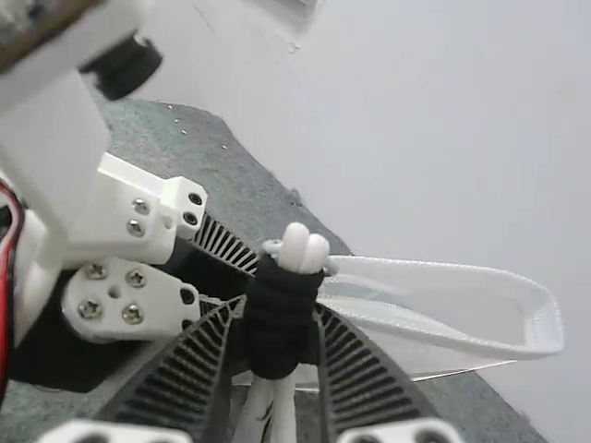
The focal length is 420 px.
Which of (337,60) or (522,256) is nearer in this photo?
(522,256)

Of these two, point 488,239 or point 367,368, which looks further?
point 488,239

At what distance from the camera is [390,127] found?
1.675 feet

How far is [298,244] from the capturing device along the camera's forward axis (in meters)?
0.116

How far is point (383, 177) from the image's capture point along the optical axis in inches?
20.30

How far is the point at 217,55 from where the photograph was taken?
69.7 centimetres

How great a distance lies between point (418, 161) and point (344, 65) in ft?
0.558

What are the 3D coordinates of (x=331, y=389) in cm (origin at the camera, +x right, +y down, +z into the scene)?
(0.6, 3.5, 8.9)

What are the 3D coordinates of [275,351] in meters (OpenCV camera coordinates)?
(-0.008, 0.036, 0.117)

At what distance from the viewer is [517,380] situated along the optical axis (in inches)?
17.34

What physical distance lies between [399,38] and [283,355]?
18.99 inches

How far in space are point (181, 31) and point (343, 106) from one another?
38.8 centimetres

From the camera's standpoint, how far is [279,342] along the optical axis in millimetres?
117

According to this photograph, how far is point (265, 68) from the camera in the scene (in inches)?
24.98

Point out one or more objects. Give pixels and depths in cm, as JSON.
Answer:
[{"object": "white knob", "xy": [298, 245], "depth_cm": 11.6}]

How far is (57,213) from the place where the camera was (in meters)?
0.096

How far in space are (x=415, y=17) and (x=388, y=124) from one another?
0.412 feet

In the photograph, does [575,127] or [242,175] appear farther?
[242,175]
